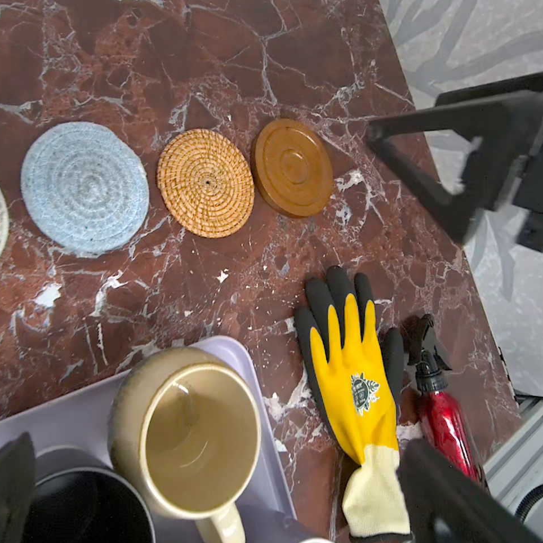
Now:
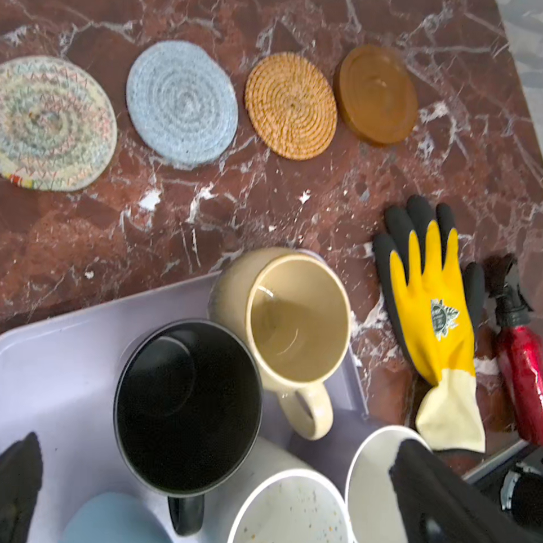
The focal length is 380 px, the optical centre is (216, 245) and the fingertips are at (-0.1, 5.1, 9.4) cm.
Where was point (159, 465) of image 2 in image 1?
out of view
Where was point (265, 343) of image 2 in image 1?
[173, 453]
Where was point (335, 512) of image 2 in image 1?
out of view
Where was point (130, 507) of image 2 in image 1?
out of view
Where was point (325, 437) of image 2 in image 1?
out of view
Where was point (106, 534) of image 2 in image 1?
out of view
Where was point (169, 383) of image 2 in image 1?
[61, 514]
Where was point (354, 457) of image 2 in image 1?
out of view
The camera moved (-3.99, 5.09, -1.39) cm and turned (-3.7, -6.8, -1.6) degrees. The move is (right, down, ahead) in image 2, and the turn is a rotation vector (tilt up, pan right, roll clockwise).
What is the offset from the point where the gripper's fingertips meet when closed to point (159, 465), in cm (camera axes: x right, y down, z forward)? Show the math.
In image 1: out of view, so can't triangulate
Estimated depth ≈ 22.8 cm
Right of the camera ≈ -3.4 cm
Down from the camera ≈ 12.3 cm
From the fingertips = (right, down, depth) − fingertips = (-3.4, 12.3, 22.8) − (-0.1, 5.1, 9.4) = (-3.3, 7.2, 13.4) cm
Between the fingers? no
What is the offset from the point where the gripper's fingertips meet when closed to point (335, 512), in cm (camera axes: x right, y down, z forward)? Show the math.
In image 1: out of view, so can't triangulate
Estimated depth ≈ 25.2 cm
Right of the camera ≈ 7.9 cm
Down from the camera ≈ 16.5 cm
From the fingertips = (right, down, depth) − fingertips = (7.9, 16.5, 25.2) − (-0.1, 5.1, 9.4) = (8.0, 11.4, 15.8) cm
Between the fingers? no
